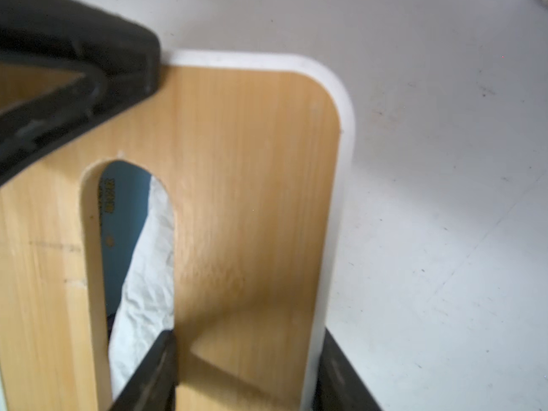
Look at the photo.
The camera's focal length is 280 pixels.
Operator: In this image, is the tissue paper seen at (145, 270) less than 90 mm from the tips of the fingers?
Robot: yep
